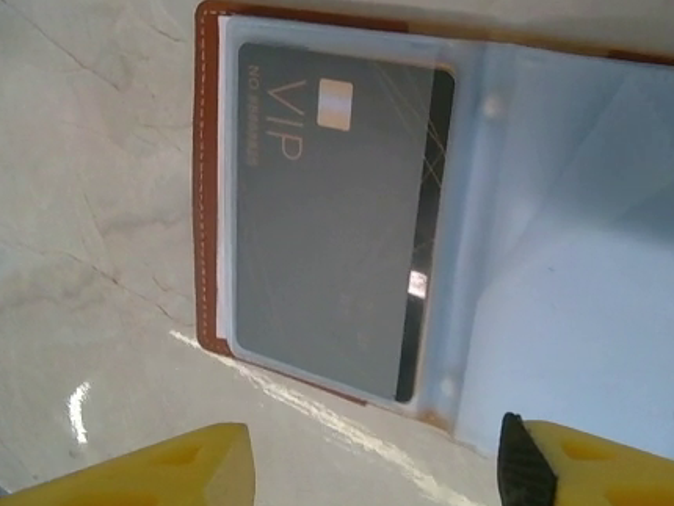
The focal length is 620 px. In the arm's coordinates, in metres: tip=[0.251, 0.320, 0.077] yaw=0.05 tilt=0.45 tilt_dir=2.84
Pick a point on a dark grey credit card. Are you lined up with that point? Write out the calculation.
Dark grey credit card: pixel (342, 137)
Spot straight below the gripper: (479, 303)
Gap right in the picture ~ -0.033 m
Gap up in the picture ~ 0.037 m
Picture right, in the arm's axes = (cos(yaw), sin(yaw)) = (cos(0.05), sin(0.05)) = (0.999, 0.050)
Picture up, in the arm's axes = (-sin(yaw), cos(yaw)) = (-0.050, 0.999)
Move = gap right * picture right + gap up * picture up = -0.033 * (0.999, 0.050) + 0.037 * (-0.050, 0.999) = (-0.035, 0.035) m
Goal = tip + move = (0.251, 0.320) + (-0.035, 0.035) = (0.216, 0.355) m
Distance to move = sqrt((-0.035)**2 + 0.035**2) = 0.049 m
Lined up (within 0.02 m)? 0.049 >= 0.02, so no
